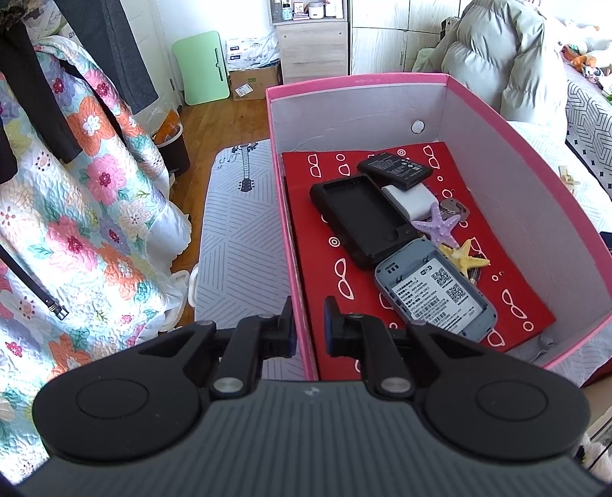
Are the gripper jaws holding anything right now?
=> No, they're empty.
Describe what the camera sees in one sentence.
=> A black gripper is held over a white and pink bin lined with a red patterned sheet, holding a few dark electronic-looking items and two starfish shapes, in a cluttered room with a wooden floor.
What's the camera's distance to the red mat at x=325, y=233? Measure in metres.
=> 0.233m
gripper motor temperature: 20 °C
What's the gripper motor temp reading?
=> 20 °C
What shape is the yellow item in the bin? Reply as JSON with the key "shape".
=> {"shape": "starfish"}
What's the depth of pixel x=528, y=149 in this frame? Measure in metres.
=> 0.173m
